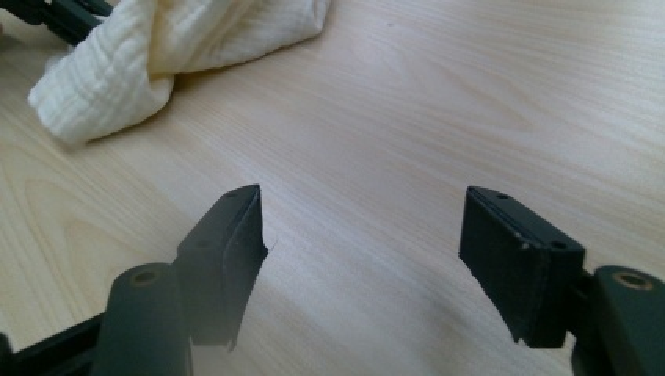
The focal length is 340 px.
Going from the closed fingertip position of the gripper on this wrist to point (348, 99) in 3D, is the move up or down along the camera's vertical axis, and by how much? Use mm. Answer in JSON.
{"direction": "up", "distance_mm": 56}

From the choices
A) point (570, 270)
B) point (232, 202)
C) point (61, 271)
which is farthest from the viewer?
point (61, 271)

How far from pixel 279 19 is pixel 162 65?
73 millimetres

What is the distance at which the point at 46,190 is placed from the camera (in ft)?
0.546

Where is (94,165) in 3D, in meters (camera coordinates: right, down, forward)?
(-0.121, -0.012, 0.173)

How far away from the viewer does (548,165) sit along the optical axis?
0.489ft

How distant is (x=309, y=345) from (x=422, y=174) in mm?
85

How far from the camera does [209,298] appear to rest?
66 millimetres

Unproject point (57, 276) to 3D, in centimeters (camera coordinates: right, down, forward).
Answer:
(-11.4, 3.6, 14.0)

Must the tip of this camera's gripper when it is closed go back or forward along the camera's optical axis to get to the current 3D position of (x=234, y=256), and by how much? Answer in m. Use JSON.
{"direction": "back", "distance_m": 0.038}

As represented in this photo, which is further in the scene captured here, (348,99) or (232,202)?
(348,99)

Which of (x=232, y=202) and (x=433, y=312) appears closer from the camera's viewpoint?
(x=232, y=202)

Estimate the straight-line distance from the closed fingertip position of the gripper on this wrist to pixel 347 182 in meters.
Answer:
0.043

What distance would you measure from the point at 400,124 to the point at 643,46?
145 mm

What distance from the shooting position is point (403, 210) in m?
0.143

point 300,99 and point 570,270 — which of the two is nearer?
point 570,270

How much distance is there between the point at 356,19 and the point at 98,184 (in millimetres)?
182

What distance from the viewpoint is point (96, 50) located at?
0.558ft

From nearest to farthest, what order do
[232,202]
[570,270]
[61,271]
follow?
[570,270], [232,202], [61,271]

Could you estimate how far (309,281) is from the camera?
130 mm

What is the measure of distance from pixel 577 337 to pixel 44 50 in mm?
330

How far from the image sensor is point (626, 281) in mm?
63

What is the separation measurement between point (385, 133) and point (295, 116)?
4.8 cm

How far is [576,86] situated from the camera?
174mm

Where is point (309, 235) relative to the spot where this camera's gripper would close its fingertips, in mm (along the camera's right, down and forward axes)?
(-18, 11, 28)

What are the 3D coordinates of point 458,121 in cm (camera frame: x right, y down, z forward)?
(6.3, -3.3, 16.8)

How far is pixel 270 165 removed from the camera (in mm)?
163
